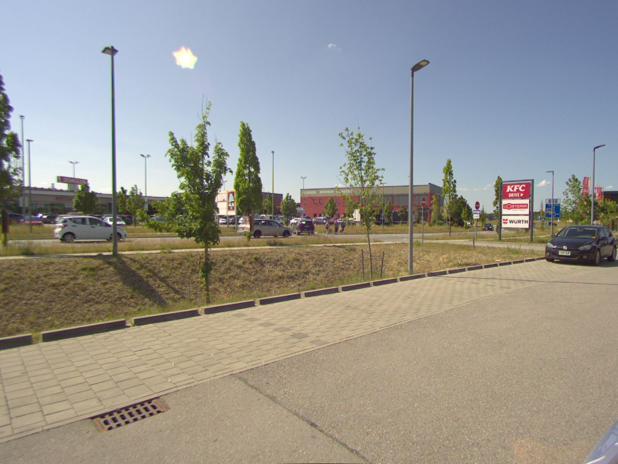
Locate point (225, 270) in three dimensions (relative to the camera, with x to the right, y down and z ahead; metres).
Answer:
(-3.21, 1.43, 14.98)

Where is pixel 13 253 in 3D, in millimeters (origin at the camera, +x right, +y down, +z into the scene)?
(-10961, 750, 14682)

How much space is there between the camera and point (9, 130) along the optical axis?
590 inches

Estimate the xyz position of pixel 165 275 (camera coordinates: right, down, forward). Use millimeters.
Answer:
(-4968, 1456, 13553)

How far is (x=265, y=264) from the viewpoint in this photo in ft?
53.4

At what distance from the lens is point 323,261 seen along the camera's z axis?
17.8m

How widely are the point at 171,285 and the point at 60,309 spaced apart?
130 inches

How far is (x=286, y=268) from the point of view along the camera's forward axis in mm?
16377

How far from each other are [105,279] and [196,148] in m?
5.02

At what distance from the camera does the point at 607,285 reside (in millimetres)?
9113

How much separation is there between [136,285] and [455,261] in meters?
12.6

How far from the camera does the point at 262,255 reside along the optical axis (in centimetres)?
1673

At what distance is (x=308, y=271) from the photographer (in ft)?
55.1

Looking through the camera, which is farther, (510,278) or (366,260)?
(366,260)

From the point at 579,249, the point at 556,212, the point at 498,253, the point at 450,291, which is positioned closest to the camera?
the point at 450,291

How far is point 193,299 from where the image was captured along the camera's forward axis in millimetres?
13084

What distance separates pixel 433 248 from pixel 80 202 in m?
35.6

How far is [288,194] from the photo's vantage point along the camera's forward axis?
55519mm

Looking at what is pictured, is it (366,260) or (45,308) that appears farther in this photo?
(366,260)

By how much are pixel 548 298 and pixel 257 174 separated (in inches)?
686

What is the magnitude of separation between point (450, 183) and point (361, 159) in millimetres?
21531

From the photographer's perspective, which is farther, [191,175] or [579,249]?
[579,249]

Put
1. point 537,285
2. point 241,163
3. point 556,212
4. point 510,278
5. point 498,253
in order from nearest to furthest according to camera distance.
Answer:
1. point 537,285
2. point 510,278
3. point 498,253
4. point 241,163
5. point 556,212
